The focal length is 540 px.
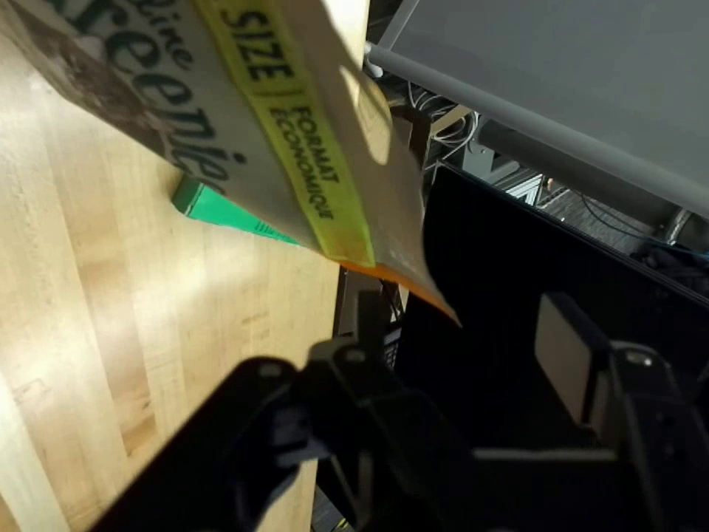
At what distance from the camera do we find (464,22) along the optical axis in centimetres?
129.1

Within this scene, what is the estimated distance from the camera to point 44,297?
31.4cm

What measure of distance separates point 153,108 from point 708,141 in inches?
40.27

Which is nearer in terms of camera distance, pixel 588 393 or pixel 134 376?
pixel 588 393

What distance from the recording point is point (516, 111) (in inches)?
45.48

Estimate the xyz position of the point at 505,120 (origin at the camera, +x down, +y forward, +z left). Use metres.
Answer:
(-0.316, 1.170, -0.328)

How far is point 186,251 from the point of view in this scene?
0.37m

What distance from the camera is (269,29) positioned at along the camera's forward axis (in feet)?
0.37

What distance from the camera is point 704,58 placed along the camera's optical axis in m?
0.94

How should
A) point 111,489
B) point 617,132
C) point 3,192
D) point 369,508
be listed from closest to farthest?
point 369,508, point 3,192, point 111,489, point 617,132

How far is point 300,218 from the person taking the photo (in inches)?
6.85

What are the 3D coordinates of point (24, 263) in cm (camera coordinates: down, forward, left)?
(-0.1, 29.6, 17.7)

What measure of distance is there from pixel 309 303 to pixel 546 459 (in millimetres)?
409

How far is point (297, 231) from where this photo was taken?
0.606 feet

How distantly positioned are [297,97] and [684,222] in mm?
1609

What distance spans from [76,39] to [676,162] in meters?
1.03

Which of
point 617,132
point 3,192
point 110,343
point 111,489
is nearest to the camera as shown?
point 3,192

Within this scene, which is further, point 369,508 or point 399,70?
point 399,70

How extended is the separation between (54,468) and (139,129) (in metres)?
0.32

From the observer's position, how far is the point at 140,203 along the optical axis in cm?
32.3

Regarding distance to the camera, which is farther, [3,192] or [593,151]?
[593,151]

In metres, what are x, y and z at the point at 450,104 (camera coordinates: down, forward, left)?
(-0.531, 1.775, -0.314)

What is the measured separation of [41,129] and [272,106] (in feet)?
0.63
